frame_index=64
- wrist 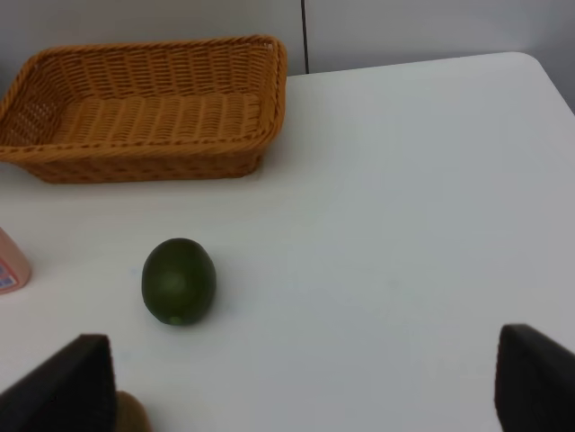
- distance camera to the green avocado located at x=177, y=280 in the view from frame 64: 40.9 cm
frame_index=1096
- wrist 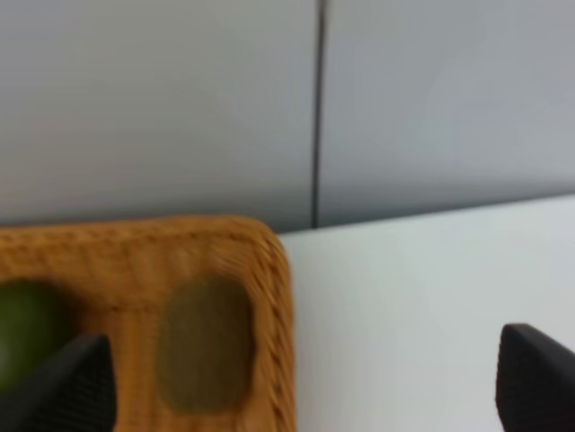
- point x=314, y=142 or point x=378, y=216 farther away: point x=378, y=216
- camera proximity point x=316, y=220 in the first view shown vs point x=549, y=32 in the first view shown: point x=316, y=220 in the first view shown
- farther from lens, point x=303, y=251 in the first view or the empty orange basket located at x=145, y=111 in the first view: the empty orange basket located at x=145, y=111 in the first view
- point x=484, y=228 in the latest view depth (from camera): 37.7 cm
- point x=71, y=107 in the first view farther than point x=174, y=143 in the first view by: 16.0 cm
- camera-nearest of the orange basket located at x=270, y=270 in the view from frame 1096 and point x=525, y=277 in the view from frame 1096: the orange basket located at x=270, y=270 in the view from frame 1096
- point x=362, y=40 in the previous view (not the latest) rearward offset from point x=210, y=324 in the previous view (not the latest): 22.4 cm
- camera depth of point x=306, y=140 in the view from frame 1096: 31.9 cm
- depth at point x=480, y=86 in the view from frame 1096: 29.0 cm
